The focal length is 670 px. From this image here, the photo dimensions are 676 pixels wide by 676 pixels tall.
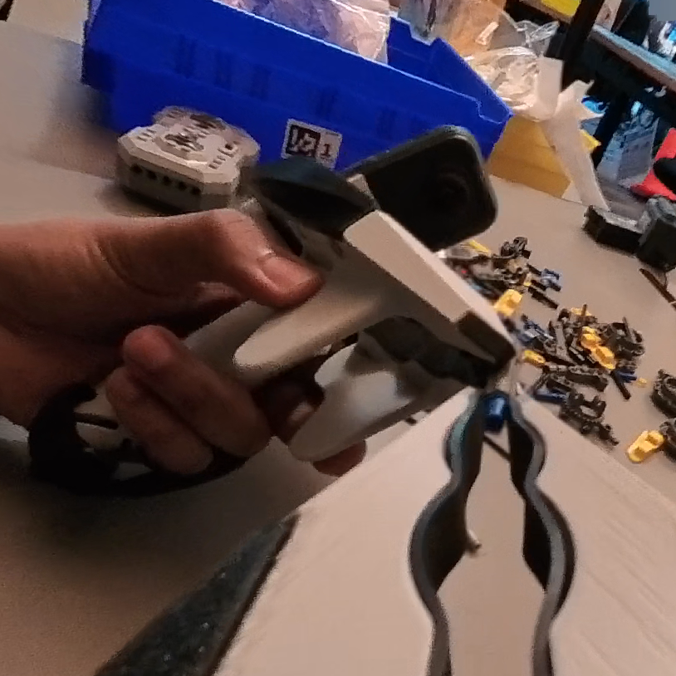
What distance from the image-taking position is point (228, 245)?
0.216m

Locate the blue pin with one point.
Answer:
[492, 409]

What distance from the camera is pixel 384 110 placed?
548 mm

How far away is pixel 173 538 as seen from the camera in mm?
260

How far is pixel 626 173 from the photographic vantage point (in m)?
3.599

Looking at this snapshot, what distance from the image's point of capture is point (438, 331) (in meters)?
0.175

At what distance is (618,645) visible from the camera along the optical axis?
0.217 ft

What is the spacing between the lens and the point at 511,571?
0.280 meters

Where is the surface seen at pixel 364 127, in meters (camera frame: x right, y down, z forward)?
(0.031, -0.156, 0.557)

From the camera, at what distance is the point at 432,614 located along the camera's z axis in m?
0.076

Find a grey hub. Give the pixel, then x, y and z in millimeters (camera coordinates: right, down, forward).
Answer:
(184,158), at (-79, -101, 460)
